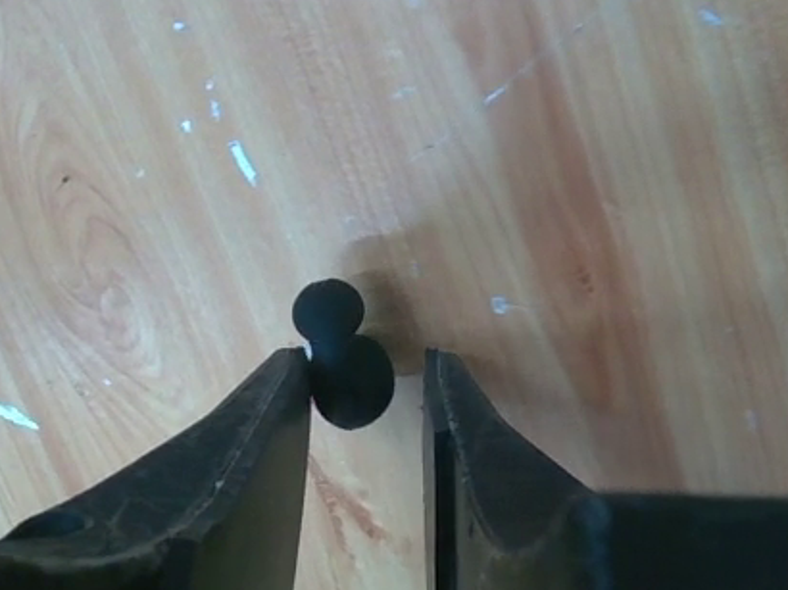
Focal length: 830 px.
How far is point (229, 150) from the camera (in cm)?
15.4
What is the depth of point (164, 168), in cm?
16.1
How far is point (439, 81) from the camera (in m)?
0.13
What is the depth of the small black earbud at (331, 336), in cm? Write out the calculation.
True span ≈ 2.7 cm
Opposite edges: (309, 286), (370, 421)
Apparent span = √((370 - 309)² + (421 - 286)²) = 148 px
Distance = focal length · true span / apparent span = 830 · 2.7 / 148 = 15.1 cm
